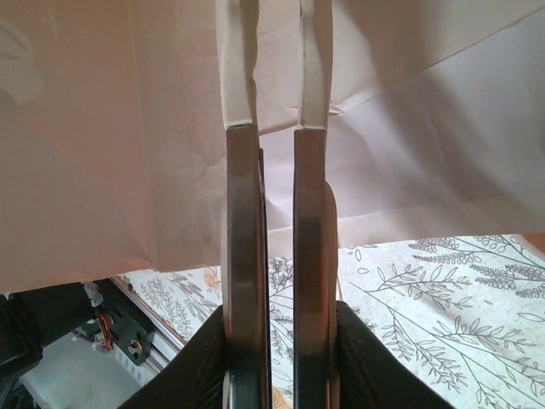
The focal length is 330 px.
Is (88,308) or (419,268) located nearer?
(419,268)

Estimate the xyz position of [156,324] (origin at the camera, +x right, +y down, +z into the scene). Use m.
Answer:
(-0.115, 0.114, 0.324)

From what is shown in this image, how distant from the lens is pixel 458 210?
14.4cm

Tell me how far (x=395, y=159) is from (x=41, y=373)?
0.741 m

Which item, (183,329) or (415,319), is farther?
(183,329)

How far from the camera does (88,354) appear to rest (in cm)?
44.9

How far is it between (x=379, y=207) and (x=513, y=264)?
0.061 m

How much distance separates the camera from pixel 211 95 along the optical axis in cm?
19.5

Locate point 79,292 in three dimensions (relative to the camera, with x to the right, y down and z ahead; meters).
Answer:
(-0.196, 0.086, 0.331)

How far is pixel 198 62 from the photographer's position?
0.193 m

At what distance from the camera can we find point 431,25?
128 mm

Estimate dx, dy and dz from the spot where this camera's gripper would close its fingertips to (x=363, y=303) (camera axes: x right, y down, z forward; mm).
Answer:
(49, 22, 92)

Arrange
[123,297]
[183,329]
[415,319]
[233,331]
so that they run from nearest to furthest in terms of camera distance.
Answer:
[233,331] → [415,319] → [183,329] → [123,297]

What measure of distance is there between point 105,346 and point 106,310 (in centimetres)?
7.8

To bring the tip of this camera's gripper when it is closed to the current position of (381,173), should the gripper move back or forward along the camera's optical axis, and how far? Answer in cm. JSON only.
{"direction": "forward", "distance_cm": 6.2}

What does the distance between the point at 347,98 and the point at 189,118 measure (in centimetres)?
9.3

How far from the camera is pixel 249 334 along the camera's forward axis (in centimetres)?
7.2

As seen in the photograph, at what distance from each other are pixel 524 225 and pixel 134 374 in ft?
1.338

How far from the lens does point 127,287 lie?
1.096 ft

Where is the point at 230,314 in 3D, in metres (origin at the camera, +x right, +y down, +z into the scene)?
(-0.010, 0.025, 0.076)

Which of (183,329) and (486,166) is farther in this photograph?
(183,329)

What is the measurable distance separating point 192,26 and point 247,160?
0.481 feet

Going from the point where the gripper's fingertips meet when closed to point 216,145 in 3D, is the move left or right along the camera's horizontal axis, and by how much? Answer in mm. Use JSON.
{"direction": "left", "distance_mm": 36}

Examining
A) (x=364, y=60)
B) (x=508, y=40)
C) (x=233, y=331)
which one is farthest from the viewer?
(x=364, y=60)

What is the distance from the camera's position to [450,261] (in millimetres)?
154

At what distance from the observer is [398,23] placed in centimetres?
13.4

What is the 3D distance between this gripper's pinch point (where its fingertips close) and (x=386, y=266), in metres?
0.096
